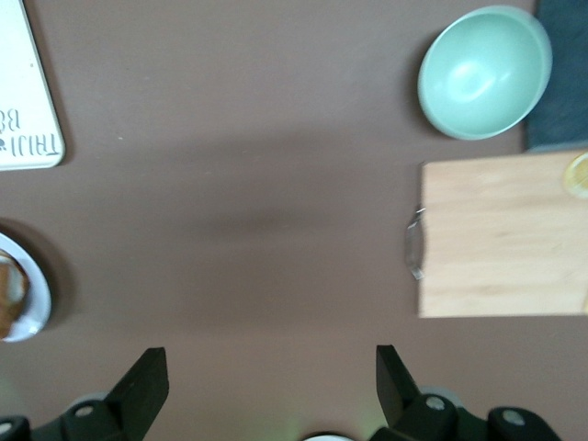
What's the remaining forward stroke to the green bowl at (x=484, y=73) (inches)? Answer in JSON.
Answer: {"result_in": 11.1}
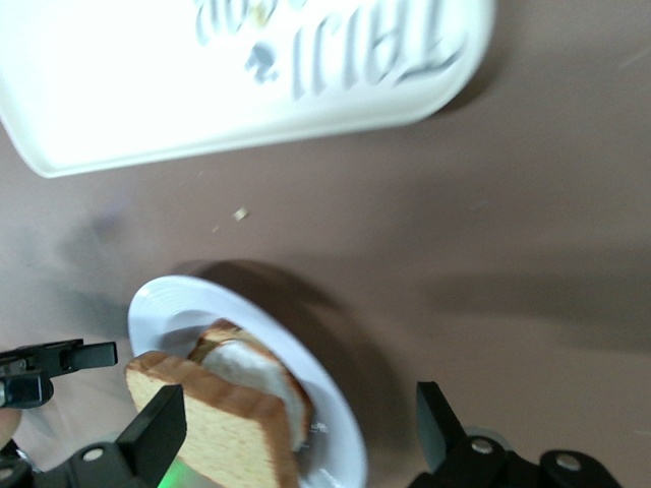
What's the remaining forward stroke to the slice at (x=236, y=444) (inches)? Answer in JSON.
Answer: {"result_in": 2.3}
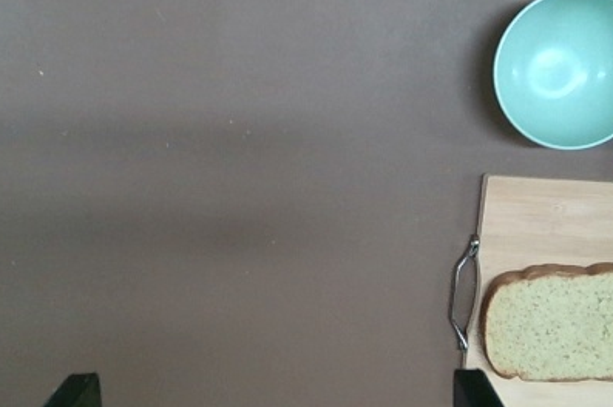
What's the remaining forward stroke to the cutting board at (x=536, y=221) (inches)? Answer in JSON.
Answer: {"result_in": 15.2}
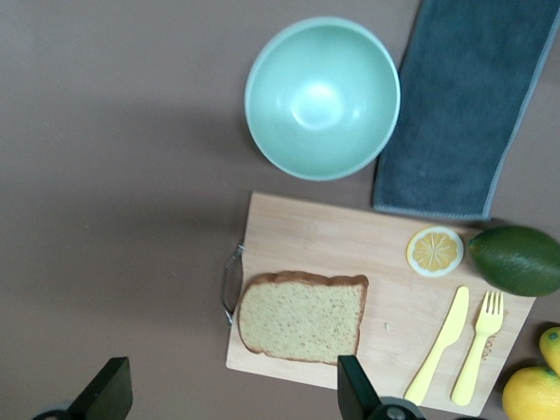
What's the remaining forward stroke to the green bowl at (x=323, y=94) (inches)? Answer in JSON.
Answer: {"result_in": 8.3}
